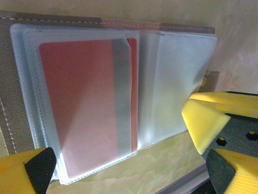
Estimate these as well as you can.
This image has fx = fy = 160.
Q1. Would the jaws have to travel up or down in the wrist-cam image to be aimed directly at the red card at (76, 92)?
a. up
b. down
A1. a.

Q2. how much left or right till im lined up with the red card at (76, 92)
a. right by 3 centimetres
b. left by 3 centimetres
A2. b.

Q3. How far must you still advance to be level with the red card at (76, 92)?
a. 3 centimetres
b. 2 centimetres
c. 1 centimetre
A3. c.

